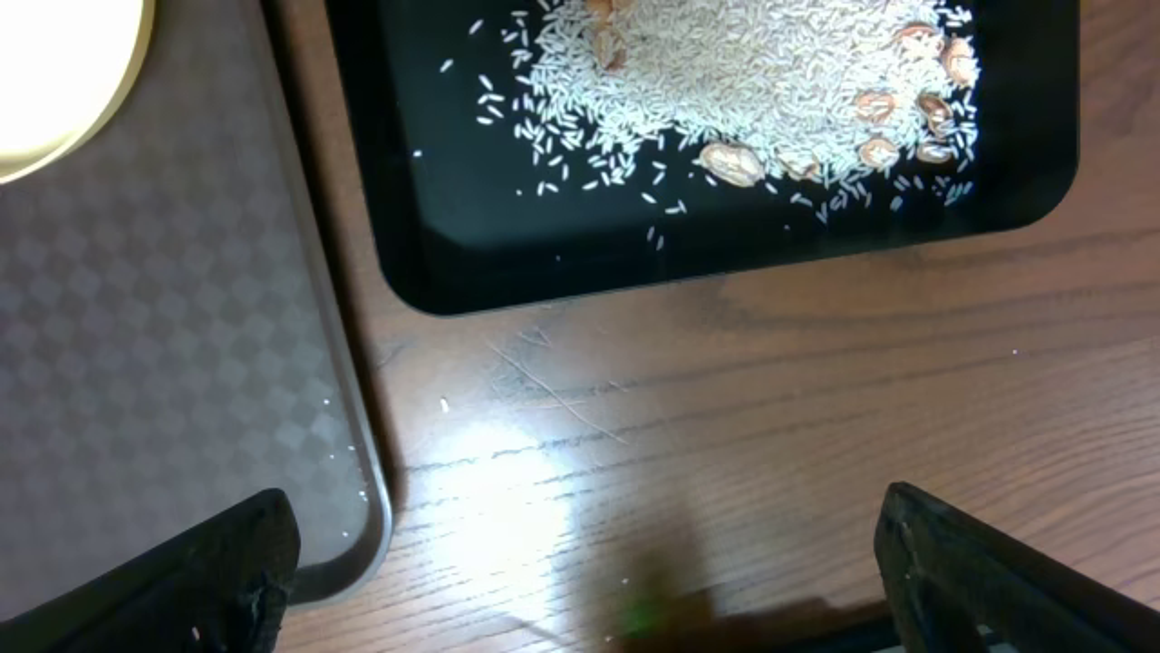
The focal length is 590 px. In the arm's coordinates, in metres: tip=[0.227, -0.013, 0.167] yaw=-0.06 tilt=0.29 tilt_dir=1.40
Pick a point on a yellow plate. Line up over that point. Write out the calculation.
Yellow plate: at (75, 42)
Going straight down, the gripper lands at: (564, 343)
Gap right in the picture ≈ -0.202 m
Gap up in the picture ≈ 0.127 m
Picture right, in the arm's axes = (cos(yaw), sin(yaw)) = (cos(-0.06), sin(-0.06)) = (0.998, -0.060)
Picture up, in the arm's axes = (-sin(yaw), cos(yaw)) = (0.060, 0.998)
Move = gap right · picture right + gap up · picture up = -0.202 · (0.998, -0.060) + 0.127 · (0.060, 0.998) = (-0.194, 0.139) m
Target = tip + move = (0.227, -0.013) + (-0.194, 0.139) = (0.033, 0.126) m
Length of the move = √((-0.194)² + 0.139²) = 0.239 m
Lined up before moving (within 0.02 m)? 0.239 ≥ 0.02, so no
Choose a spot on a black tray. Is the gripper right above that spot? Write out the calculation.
Black tray: at (484, 247)
Going straight down, the gripper lands at: (564, 343)
Gap right in the picture ≈ -0.036 m
Gap up in the picture ≈ 0.044 m
Picture right, in the arm's axes = (cos(yaw), sin(yaw)) = (cos(-0.06), sin(-0.06)) = (0.998, -0.060)
Picture up, in the arm's axes = (-sin(yaw), cos(yaw)) = (0.060, 0.998)
Move = gap right · picture right + gap up · picture up = -0.036 · (0.998, -0.060) + 0.044 · (0.060, 0.998) = (-0.033, 0.046) m
Target = tip + move = (0.227, -0.013) + (-0.033, 0.046) = (0.194, 0.033) m
Length of the move = √((-0.033)² + 0.046²) = 0.057 m
Lined up (within 0.02 m)? 0.057 ≥ 0.02, so no
